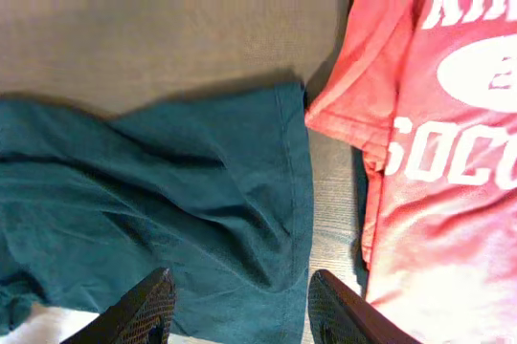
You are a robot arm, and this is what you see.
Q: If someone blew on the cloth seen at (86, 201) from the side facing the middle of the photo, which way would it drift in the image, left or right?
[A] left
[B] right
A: A
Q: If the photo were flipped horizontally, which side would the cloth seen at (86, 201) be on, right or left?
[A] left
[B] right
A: B
